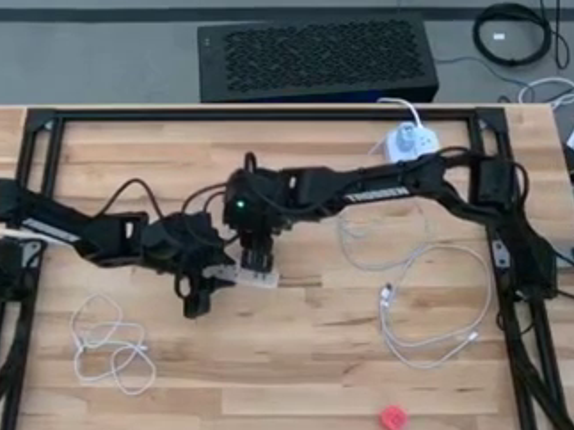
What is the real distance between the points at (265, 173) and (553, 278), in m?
0.516
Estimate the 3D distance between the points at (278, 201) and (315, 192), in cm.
6.4
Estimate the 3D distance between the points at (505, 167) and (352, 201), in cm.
20.6
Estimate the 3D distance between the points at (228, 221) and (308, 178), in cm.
17.3
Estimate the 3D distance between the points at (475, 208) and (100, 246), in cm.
52.0
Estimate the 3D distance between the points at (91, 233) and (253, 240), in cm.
29.2
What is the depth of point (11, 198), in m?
0.713
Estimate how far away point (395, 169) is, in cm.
76.1
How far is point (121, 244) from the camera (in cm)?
85.9
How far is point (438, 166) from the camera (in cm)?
73.0
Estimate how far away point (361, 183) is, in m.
0.785
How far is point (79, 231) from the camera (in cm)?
79.3
